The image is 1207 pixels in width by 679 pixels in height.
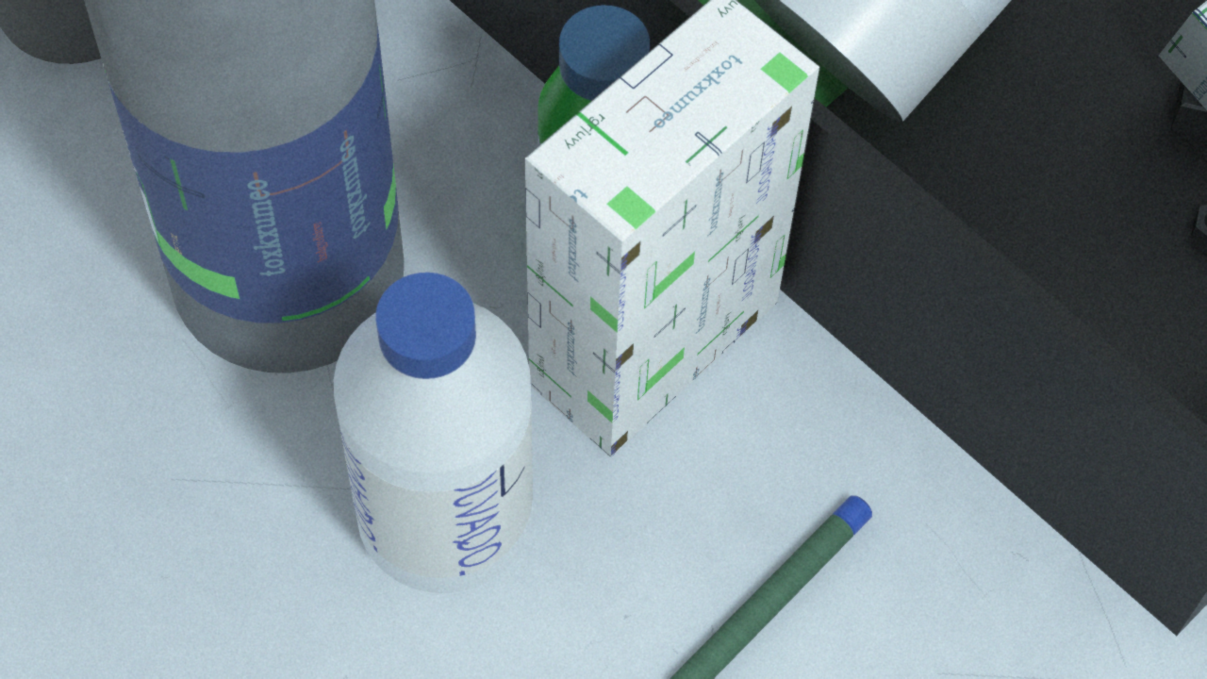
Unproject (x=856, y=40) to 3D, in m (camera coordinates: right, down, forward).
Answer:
(0.084, -0.099, 0.794)

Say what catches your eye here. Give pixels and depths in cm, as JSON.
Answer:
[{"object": "box", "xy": [664, 220], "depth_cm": 74.1}]

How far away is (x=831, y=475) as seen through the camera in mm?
867

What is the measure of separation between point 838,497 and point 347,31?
0.261 metres

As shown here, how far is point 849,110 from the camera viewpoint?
0.935 m

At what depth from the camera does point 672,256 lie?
771mm

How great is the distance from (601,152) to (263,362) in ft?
0.639

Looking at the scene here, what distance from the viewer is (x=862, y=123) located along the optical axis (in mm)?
932

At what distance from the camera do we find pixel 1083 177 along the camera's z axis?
923 mm

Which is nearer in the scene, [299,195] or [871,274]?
[299,195]

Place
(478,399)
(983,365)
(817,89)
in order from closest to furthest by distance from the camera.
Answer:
1. (478,399)
2. (983,365)
3. (817,89)

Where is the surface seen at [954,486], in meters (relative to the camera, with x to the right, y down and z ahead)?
(0.127, 0.053, 0.866)

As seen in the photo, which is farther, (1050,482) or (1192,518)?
(1050,482)

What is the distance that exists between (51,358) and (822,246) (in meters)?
0.286

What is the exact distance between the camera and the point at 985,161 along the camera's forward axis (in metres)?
0.925

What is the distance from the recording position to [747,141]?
0.751m

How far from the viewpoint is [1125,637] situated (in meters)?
0.841

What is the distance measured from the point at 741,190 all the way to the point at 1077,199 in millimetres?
196
